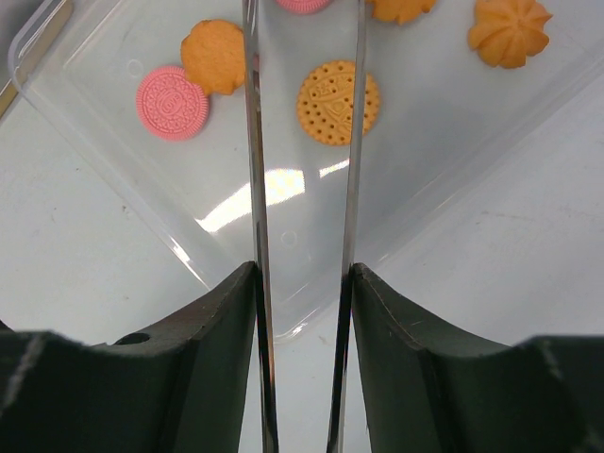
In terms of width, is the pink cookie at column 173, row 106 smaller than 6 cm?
yes
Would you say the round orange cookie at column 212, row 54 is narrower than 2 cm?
no
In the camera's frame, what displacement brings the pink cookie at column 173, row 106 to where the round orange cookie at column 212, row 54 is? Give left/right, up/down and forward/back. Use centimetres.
right: 2.8 cm / up: 2.5 cm / back: 1.4 cm
